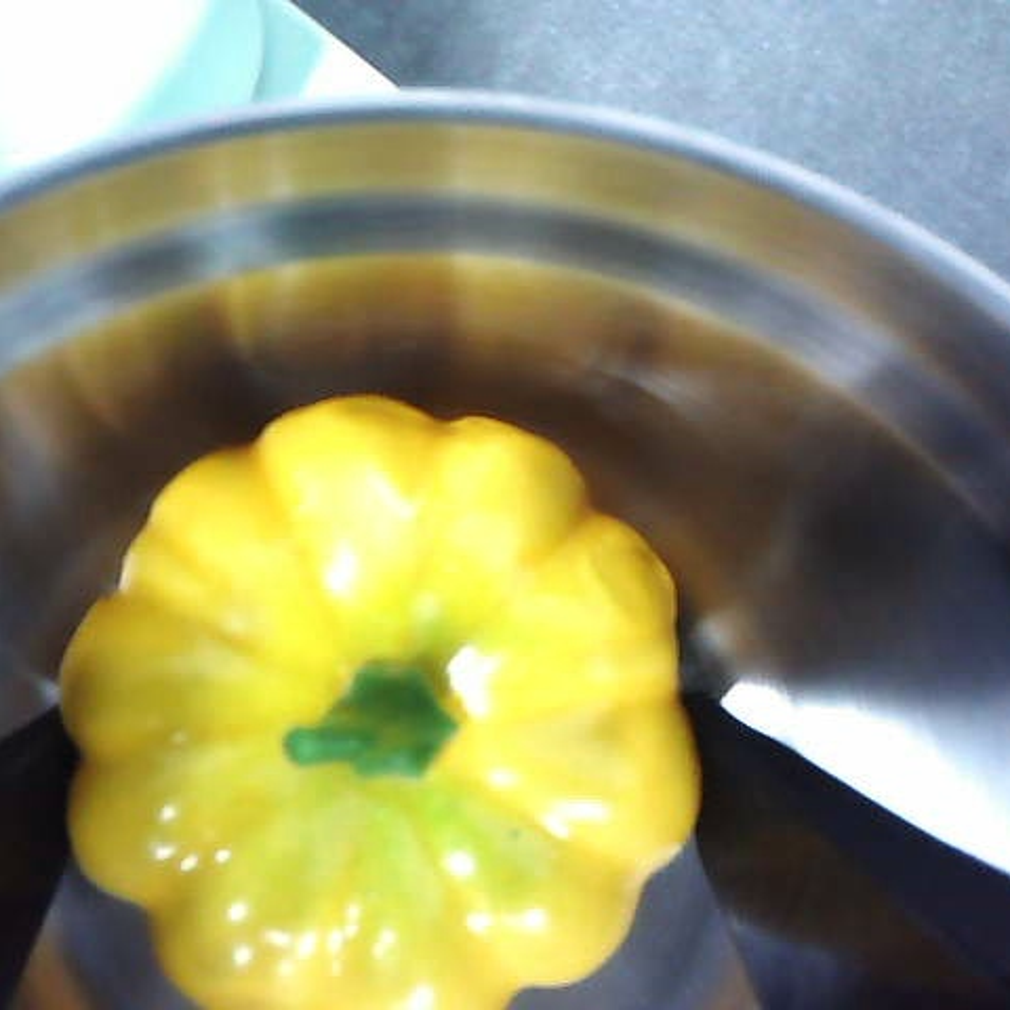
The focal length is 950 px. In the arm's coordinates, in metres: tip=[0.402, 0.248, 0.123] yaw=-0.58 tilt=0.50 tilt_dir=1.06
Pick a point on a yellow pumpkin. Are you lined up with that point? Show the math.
Yellow pumpkin: at (379, 695)
Going straight down, the gripper lands at: (390, 729)
Error right in the picture: about -0.001 m
Error up in the picture: about 0.007 m
Picture right, in the arm's axes = (cos(yaw), sin(yaw)) = (cos(-0.58), sin(-0.58)) = (0.836, -0.548)
Picture up, in the arm's axes = (-sin(yaw), cos(yaw)) = (0.548, 0.836)
Move = error right * picture right + error up * picture up = -0.001 * (0.836, -0.548) + 0.007 * (0.548, 0.836) = (0.003, 0.006) m
Target = tip + move = (0.402, 0.248) + (0.003, 0.006) = (0.405, 0.254) m
Distance to move = sqrt(0.003^2 + 0.006^2) = 0.007 m
Lined up (within 0.02 m)? 0.007 < 0.02, so yes
